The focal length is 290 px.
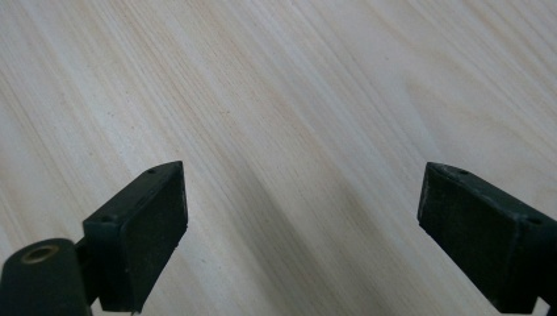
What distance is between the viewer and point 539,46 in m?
0.138

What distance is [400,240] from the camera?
12.9cm

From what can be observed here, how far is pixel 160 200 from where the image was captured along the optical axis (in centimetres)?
7.8

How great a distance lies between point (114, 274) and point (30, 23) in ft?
0.529

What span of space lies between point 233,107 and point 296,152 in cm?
3.8

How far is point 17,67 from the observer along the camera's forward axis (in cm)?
14.7

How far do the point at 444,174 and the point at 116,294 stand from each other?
92mm

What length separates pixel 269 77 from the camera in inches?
5.57

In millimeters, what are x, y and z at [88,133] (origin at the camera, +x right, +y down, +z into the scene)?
(-94, -13, 141)

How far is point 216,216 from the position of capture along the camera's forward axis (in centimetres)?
13.3

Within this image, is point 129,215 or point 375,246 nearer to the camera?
point 129,215

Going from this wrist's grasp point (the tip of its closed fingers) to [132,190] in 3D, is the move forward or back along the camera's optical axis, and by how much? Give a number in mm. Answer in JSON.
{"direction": "back", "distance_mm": 37}

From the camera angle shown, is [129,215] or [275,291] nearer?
[129,215]

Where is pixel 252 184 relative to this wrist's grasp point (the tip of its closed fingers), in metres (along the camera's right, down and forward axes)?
(-0.021, 0.004, 0.022)

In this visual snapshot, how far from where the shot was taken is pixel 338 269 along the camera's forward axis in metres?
0.128

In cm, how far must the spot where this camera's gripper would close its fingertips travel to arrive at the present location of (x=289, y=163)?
2.4

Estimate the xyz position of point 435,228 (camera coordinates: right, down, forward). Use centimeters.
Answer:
(4.9, 2.2, 8.8)

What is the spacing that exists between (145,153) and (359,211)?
0.348 feet

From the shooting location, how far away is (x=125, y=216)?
0.209 ft

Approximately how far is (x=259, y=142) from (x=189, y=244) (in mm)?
57

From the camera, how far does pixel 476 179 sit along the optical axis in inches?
3.11

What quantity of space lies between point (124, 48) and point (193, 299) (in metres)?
0.129

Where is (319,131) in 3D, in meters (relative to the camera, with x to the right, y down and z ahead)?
(0.020, -0.013, 0.137)

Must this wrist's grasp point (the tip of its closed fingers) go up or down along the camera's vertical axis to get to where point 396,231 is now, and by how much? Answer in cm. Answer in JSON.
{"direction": "down", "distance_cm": 2.5}
